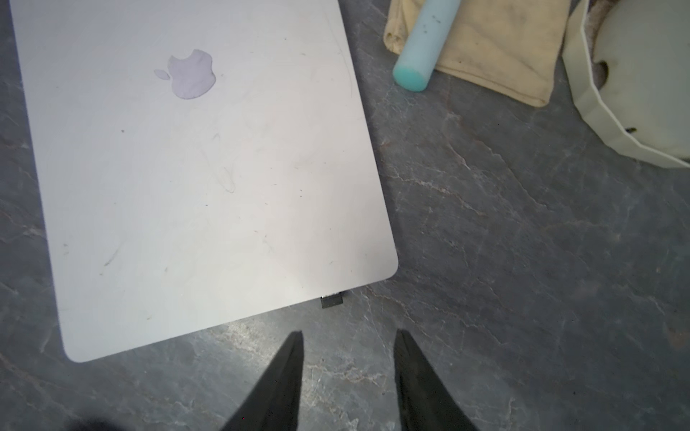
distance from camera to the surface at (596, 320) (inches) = 7.0
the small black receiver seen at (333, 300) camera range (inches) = 6.5
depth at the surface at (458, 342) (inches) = 6.7
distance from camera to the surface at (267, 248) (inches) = 6.1
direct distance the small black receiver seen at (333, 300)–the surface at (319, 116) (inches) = 4.6
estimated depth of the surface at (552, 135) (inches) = 7.2
